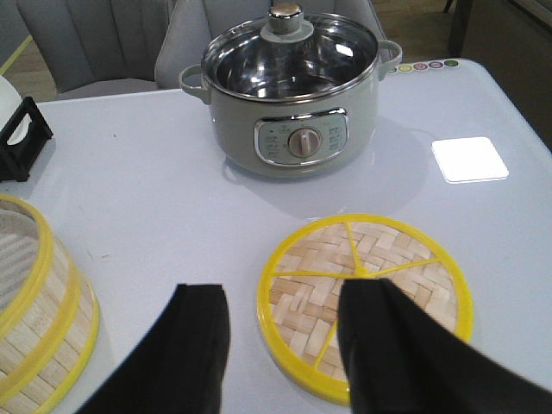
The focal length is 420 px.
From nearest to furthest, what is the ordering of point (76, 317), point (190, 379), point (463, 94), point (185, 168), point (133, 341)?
point (190, 379), point (76, 317), point (133, 341), point (185, 168), point (463, 94)

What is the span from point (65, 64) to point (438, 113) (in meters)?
1.245

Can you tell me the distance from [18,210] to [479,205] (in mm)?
536

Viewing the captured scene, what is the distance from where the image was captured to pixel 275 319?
43.4 cm

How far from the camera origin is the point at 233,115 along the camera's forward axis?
53.9cm

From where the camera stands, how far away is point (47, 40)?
1362 millimetres

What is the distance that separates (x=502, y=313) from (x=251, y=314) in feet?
0.858

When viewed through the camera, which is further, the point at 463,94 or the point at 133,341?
the point at 463,94

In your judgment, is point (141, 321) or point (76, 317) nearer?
point (76, 317)

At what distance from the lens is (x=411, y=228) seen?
503 mm

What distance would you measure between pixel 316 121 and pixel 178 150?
0.267 m

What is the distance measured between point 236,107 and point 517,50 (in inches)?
45.41

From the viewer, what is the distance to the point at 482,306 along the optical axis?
0.449m

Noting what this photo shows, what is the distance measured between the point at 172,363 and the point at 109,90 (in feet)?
5.010

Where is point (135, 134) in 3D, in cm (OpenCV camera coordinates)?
(-23.4, -10.7, 72.6)

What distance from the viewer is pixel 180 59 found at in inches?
34.20

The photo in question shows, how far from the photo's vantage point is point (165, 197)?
2.000ft

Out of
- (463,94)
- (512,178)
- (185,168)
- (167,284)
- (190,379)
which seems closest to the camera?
(190,379)

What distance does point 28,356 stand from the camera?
369mm

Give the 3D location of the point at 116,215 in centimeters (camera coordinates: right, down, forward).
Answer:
(-21.8, 2.5, 59.2)

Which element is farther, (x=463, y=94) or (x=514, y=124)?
(x=463, y=94)

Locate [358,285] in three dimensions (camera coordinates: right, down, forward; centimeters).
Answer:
(2.2, 2.2, 10.8)

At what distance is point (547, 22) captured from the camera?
3.817 feet
